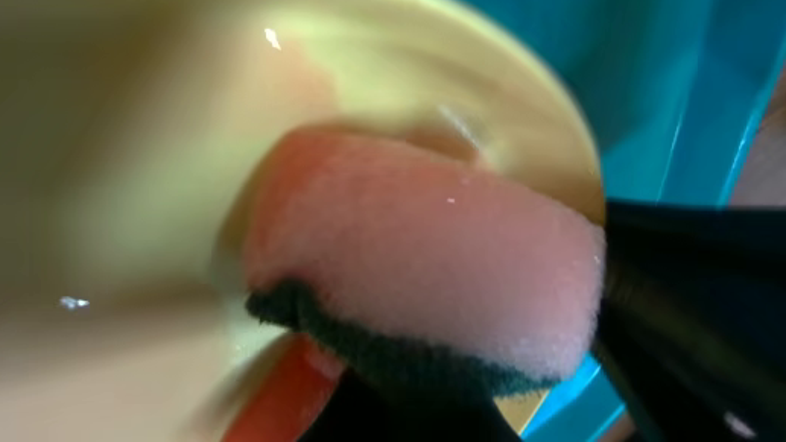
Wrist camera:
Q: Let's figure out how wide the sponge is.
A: Approximately 3.0 cm
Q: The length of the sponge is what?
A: Approximately 5.0 cm
